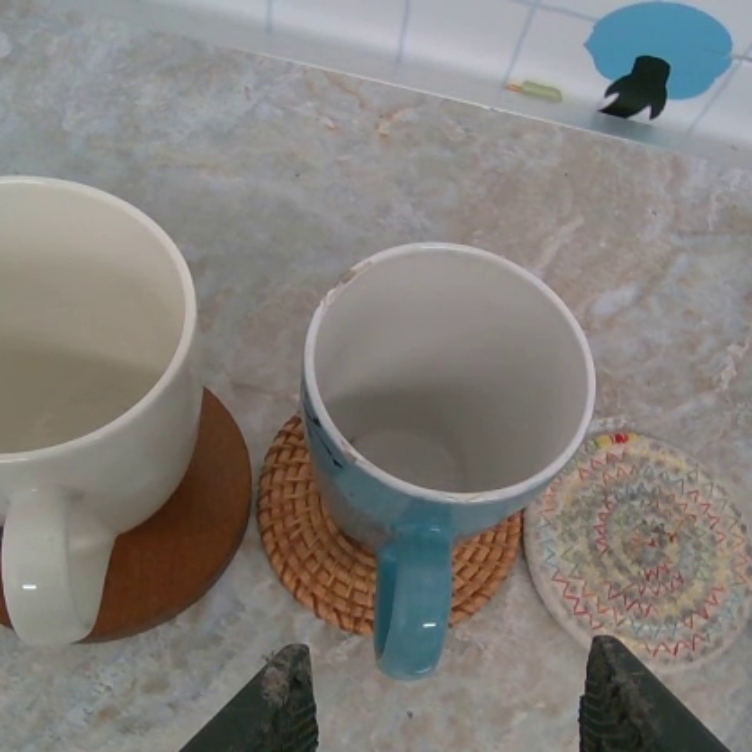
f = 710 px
<question>Robot, how far forward along the tool axis is the brown coaster at 168,562 from your fingertips? (in centimetres) Answer in JSON.</question>
<answer>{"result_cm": 13.0}</answer>
<question>In image terms, is the white mug at 33,385 left of the end effector? Answer in JSON.</question>
<answer>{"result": true}</answer>
<question>what's the forward distance to the blue cup at 448,369 from the fingertips along the tool axis
(in centimetres) Answer in JSON.</question>
<answer>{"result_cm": 16.5}</answer>
<question>Give the along-axis distance from the fingertip plane to the white mug at 33,385. (in centimetres) Answer in JSON.</question>
<answer>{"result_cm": 15.1}</answer>
<question>Fingertips to the multicoloured woven coaster at 641,556: how far? (in centimetres) Answer in JSON.</question>
<answer>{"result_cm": 22.1}</answer>
